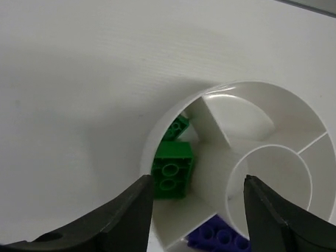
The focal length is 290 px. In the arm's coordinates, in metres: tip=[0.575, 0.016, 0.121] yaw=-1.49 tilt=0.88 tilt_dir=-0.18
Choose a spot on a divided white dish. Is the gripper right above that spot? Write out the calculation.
Divided white dish: pixel (272, 91)
Where the gripper would land: (170, 166)
Offset right in the picture ≈ 0.074 m
Offset up in the picture ≈ 0.056 m
Picture right, in the arm's axes = (cos(yaw), sin(yaw)) = (cos(-1.49), sin(-1.49)) = (0.081, -0.997)
Picture up, in the arm's axes = (-sin(yaw), cos(yaw)) = (0.997, 0.081)
Move = offset right × picture right + offset up × picture up = 0.074 × (0.081, -0.997) + 0.056 × (0.997, 0.081) = (0.062, -0.069) m
New position = tip + move = (0.575, 0.016) + (0.062, -0.069) = (0.637, -0.053) m
Length of the move = √(0.062² + (-0.069)²) = 0.093 m
Lined up (within 0.02 m)? 0.093 ≥ 0.02, so no
